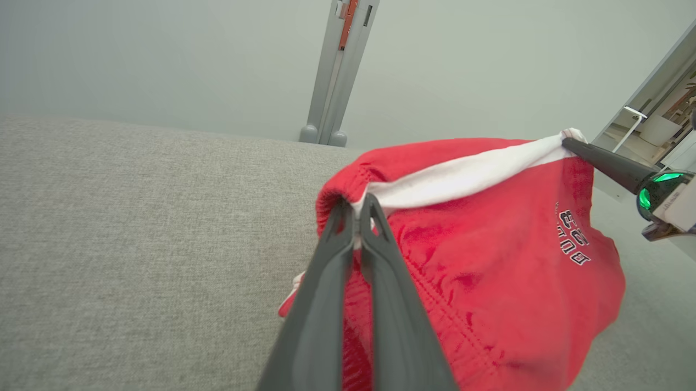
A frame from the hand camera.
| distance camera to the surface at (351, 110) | 602 millimeters |
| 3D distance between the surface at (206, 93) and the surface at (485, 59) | 598 millimeters |
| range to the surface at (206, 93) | 513 millimeters |
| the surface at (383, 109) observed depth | 615 millimeters |
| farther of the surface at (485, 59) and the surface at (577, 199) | The surface at (485, 59) |
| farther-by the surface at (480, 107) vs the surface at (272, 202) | 463 millimeters |
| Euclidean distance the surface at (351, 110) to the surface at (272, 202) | 445 millimeters |
